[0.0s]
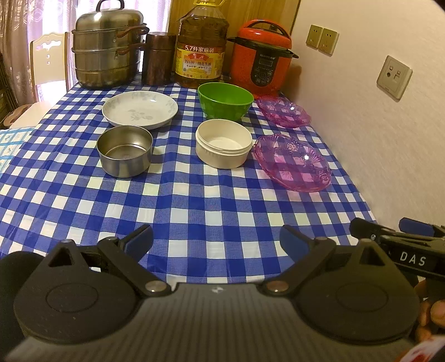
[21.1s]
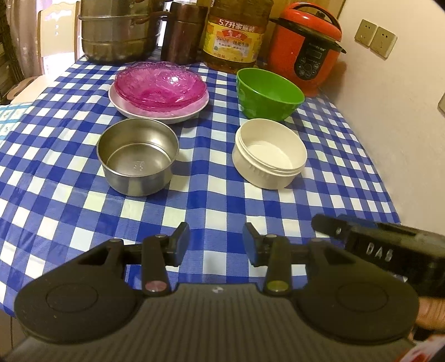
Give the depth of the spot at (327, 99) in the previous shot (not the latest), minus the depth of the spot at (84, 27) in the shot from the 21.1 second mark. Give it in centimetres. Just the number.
19.2
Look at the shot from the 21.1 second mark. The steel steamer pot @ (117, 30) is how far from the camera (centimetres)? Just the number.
39.6
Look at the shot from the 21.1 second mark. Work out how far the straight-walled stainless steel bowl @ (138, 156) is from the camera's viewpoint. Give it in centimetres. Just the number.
29.9
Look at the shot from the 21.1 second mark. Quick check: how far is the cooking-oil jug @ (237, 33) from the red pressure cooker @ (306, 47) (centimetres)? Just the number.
19.0
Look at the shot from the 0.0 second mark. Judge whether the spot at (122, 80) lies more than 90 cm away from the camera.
No
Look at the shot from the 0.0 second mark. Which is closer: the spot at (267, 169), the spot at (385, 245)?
spot at (385, 245)
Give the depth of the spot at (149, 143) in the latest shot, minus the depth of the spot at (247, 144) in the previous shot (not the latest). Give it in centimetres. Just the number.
-12.3
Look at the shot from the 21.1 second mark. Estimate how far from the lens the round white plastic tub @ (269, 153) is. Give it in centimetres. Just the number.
36.4
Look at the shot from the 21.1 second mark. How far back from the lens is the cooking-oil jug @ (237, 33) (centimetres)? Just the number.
44.8
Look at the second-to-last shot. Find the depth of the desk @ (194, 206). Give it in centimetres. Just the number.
33.9
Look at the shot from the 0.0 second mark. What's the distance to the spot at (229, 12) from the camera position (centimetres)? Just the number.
62.8
